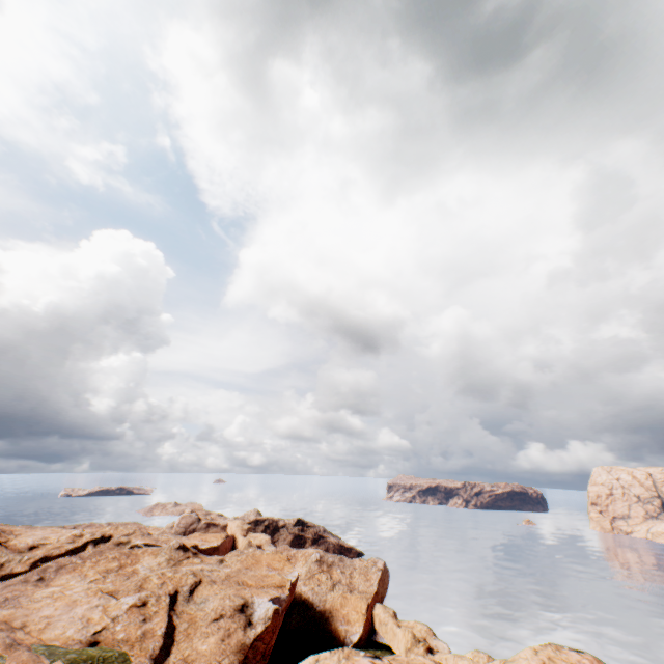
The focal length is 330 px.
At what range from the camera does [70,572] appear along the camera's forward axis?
4616 cm

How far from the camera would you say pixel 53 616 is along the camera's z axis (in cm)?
3309

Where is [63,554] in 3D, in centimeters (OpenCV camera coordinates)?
(-4756, 3946, 5888)

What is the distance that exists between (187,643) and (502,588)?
7517cm

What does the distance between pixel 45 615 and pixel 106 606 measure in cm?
522

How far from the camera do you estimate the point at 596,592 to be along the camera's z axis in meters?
76.4

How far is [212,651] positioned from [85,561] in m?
32.2

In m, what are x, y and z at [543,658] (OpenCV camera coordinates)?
(20.79, 32.13, 32.69)

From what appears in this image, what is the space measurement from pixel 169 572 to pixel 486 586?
238 ft

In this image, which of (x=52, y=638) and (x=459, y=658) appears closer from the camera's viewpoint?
(x=52, y=638)

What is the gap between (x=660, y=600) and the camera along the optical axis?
242ft

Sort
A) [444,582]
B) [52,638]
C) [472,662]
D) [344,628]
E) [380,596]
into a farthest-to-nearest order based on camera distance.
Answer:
[444,582]
[380,596]
[344,628]
[472,662]
[52,638]

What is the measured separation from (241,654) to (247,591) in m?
8.06

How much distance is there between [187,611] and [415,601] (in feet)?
168

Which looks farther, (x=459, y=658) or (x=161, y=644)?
(x=459, y=658)

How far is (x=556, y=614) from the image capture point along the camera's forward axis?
64.5 m

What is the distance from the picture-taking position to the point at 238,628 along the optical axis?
1303 inches

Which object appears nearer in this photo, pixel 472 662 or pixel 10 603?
pixel 10 603

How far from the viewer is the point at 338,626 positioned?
50.8 metres

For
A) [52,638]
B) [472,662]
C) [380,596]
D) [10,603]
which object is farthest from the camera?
[380,596]

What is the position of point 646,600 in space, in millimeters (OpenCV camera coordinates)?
(69651, 59324, 73438)

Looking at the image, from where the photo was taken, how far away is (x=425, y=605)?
66375 millimetres

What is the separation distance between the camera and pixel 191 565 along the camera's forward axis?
2021 inches
